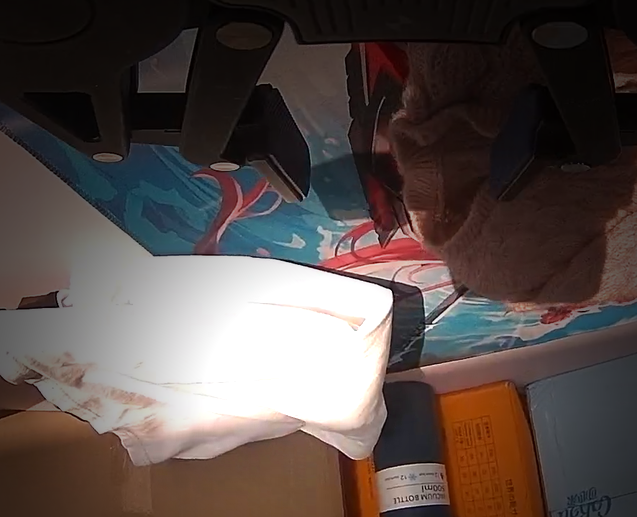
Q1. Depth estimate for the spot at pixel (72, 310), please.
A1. Around 10.9 inches

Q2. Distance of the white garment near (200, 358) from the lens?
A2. Around 10.7 inches

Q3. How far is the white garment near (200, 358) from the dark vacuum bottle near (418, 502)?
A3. Around 10.3 inches

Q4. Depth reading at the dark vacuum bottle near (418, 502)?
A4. Around 16.6 inches

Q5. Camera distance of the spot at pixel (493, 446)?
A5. Around 18.6 inches

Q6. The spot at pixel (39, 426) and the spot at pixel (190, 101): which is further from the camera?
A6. The spot at pixel (39, 426)

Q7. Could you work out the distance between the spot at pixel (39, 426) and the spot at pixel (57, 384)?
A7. Around 10.5 inches

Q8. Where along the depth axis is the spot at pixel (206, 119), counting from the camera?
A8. Around 3.3 inches

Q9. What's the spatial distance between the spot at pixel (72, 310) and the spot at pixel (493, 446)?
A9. Around 15.5 inches

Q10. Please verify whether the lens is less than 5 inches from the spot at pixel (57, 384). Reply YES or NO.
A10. NO

